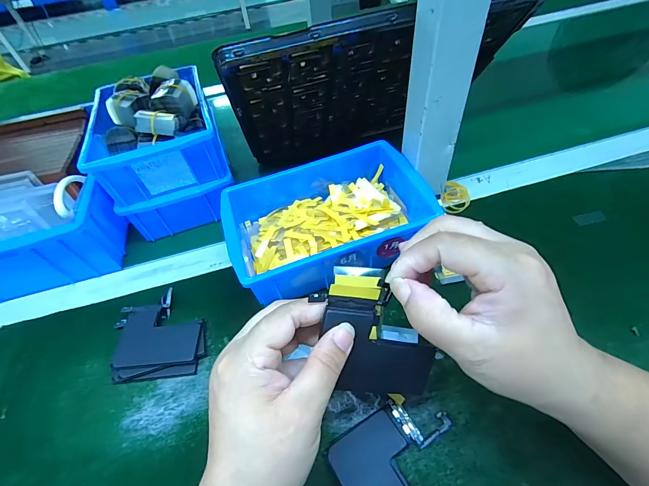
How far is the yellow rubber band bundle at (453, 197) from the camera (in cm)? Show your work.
Edges: (455, 181), (455, 214)
True span: about 4.0 cm
Apparent span = 214 - 181 = 33 px
Focal length: about 330 px
Distance = focal length * true span / apparent span = 330 * 4.0 / 33 = 40.0 cm
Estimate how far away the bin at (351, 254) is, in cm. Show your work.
Edges: (227, 253), (432, 189)
True span: about 23.0 cm
Apparent span = sqrt((432 - 227)^2 + (253 - 189)^2) = 215 px
Distance = focal length * true span / apparent span = 330 * 23.0 / 215 = 35.3 cm
